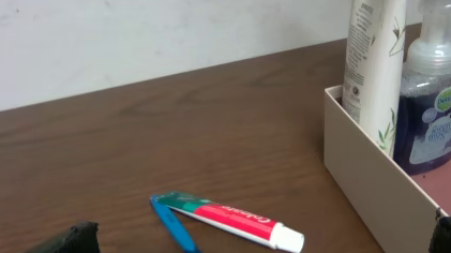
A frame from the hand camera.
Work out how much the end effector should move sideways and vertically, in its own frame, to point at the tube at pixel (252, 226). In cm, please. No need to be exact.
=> left 1 cm and down 14 cm
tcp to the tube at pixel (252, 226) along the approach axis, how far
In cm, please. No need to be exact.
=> ~15 cm
